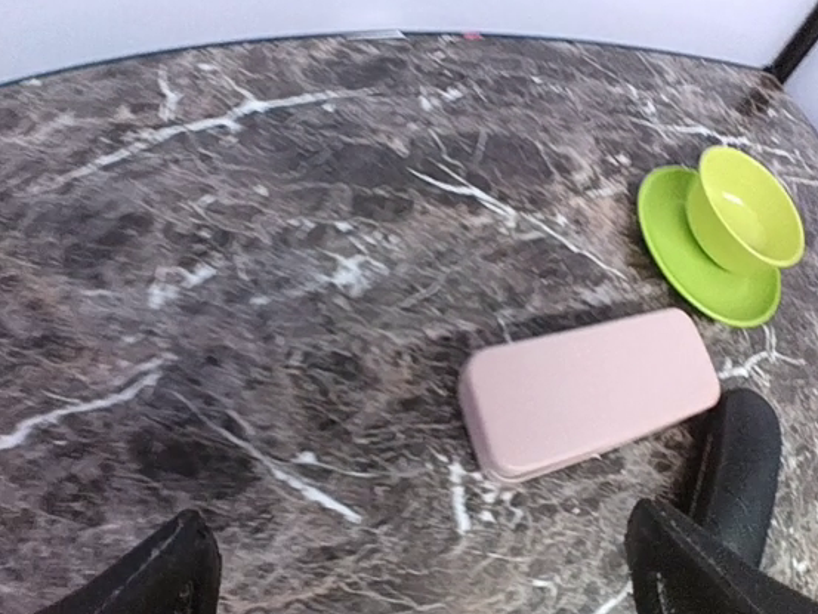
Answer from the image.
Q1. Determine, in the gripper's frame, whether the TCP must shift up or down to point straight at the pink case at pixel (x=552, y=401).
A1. The gripper should go down.

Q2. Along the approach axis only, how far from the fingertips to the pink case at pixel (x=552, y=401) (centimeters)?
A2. Around 14.0 centimetres forward.

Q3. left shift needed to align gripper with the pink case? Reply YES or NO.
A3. NO

